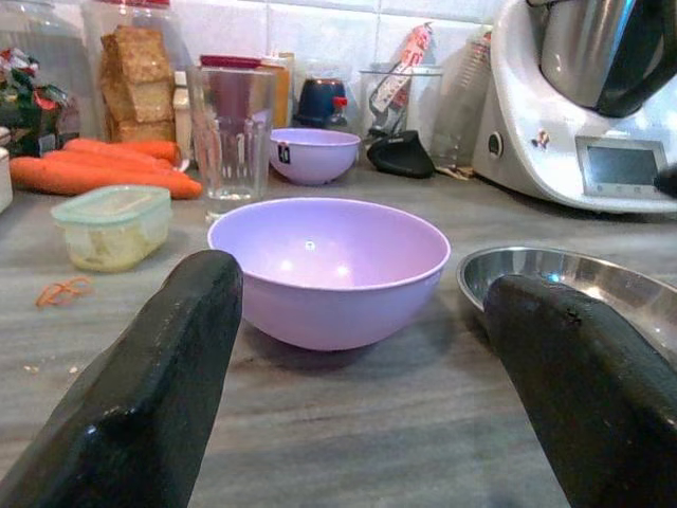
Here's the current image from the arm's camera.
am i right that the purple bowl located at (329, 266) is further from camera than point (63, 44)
Nope.
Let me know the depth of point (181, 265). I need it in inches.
3.6
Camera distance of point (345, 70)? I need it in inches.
27.8
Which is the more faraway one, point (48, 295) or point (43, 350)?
point (48, 295)
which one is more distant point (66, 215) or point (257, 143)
point (257, 143)
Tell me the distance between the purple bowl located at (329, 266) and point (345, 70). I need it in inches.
19.9
